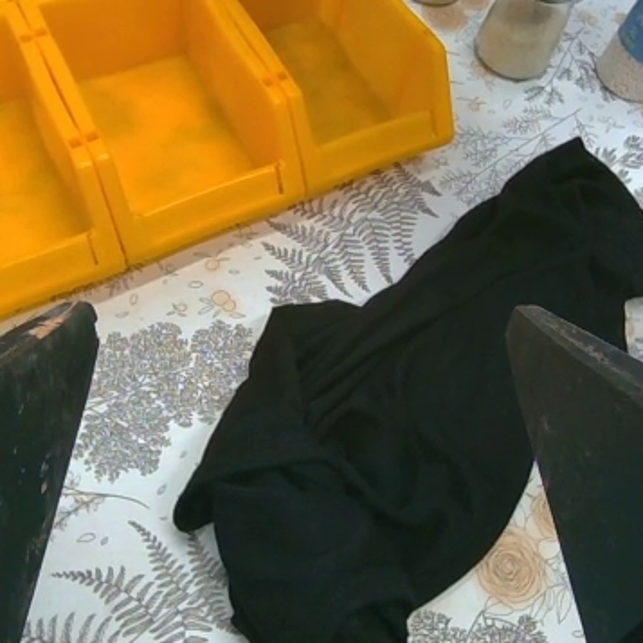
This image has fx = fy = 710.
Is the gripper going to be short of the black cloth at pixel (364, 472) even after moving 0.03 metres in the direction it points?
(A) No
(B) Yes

(B) Yes

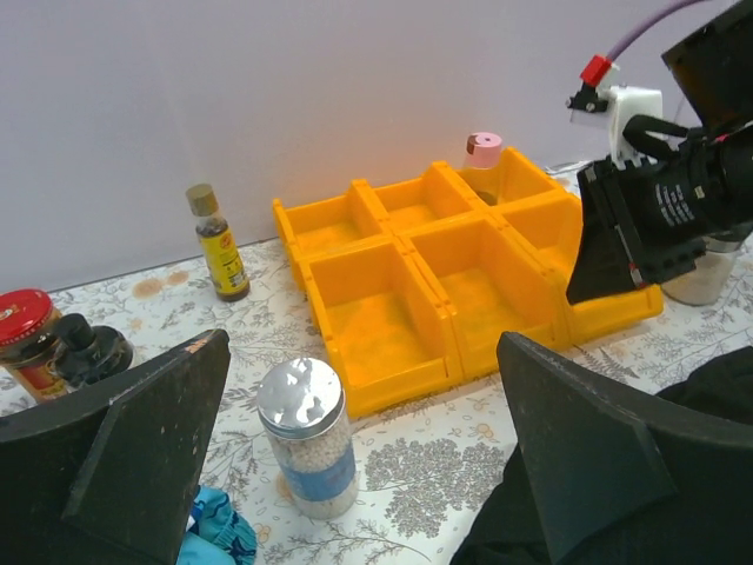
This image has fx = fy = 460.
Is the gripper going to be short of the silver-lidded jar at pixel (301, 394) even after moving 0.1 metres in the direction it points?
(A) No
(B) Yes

(A) No

